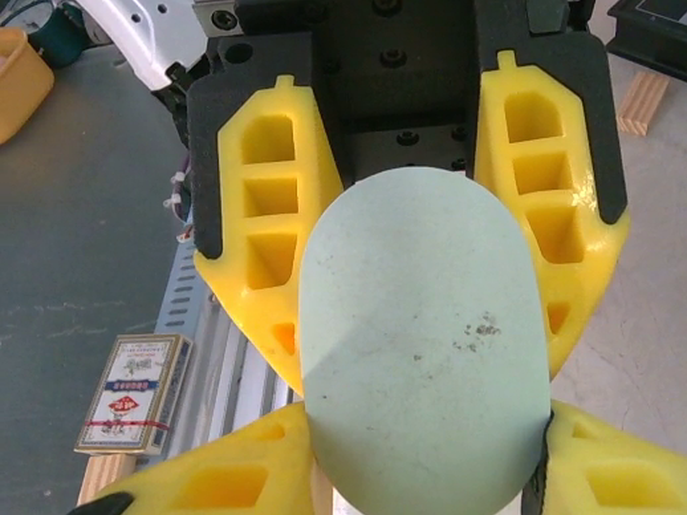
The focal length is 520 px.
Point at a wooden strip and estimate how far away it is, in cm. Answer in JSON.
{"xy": [646, 92], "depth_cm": 44.7}
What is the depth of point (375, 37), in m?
0.122
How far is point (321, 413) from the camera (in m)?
0.082
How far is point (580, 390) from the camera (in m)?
0.340
